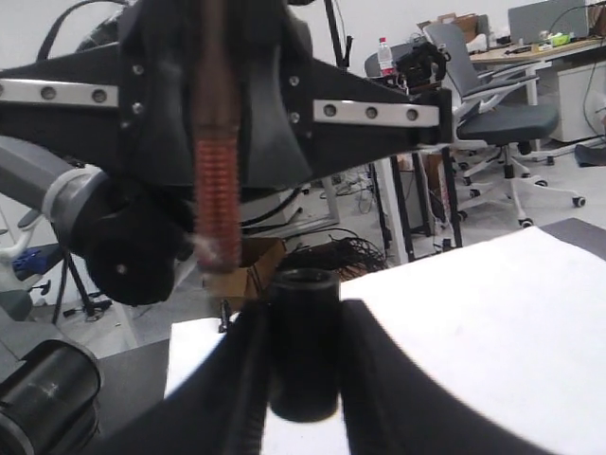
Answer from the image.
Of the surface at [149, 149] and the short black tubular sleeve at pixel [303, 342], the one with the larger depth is the surface at [149, 149].
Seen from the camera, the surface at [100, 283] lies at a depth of 10 in.
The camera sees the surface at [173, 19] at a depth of 5 in.
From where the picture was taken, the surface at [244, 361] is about 3 in away.
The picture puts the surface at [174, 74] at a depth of 5 in.
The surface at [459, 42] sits 97 in from the camera.
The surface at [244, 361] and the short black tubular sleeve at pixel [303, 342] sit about 1 in from each other.
